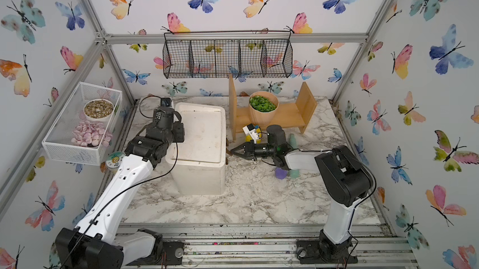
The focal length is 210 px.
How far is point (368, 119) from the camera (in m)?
0.984
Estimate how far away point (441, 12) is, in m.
0.653
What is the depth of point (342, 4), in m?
0.872
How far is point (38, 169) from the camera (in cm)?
65.0
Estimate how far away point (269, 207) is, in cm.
86.1
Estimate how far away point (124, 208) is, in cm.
44.8
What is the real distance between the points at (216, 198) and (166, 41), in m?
0.710
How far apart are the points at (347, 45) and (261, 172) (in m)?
0.724
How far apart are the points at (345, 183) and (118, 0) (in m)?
1.010
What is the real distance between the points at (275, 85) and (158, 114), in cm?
82.9
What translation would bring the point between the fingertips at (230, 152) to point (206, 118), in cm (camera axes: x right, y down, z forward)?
-9.7, -13.8, -3.6
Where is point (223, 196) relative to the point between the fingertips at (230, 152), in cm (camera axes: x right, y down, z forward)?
-2.8, 18.6, 1.4
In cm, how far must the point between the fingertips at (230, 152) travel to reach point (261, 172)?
19.1
